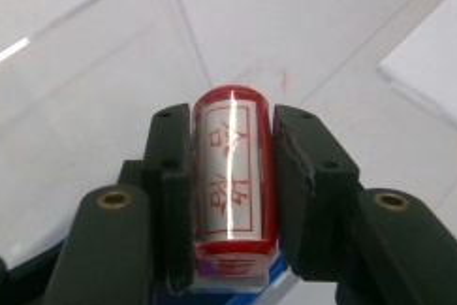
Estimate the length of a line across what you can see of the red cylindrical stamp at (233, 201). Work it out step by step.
True span ≈ 5.0 cm
Edges: (228, 85), (237, 275)
Apparent span = √((237 - 228)² + (275 - 85)²) = 190 px
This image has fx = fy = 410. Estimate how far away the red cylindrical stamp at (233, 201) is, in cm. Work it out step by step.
Distance from the camera = focal length × true span / apparent span = 410 × 5.0 / 190 = 10.8 cm
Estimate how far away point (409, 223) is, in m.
0.07
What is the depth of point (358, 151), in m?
0.23
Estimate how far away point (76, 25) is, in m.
0.28
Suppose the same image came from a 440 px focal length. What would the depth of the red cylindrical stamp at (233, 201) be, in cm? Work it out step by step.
Distance from the camera = focal length × true span / apparent span = 440 × 5.0 / 190 = 11.6 cm
